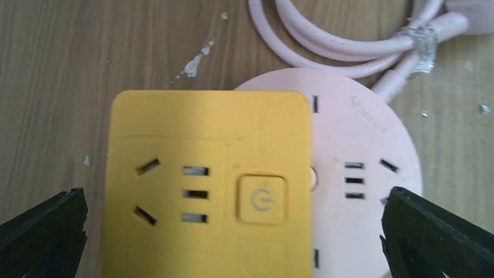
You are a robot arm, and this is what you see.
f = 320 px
Is the tool tip left of the round pink socket @ 363,166?
Yes
What's the approach-axis offset to the round pink socket @ 363,166 from the fingertips in cm? No need to be exact.
4 cm
fingers -> the yellow plug @ 207,193: lateral, vertical, depth in cm? No need to be exact.
1 cm to the left, 1 cm up and 0 cm back
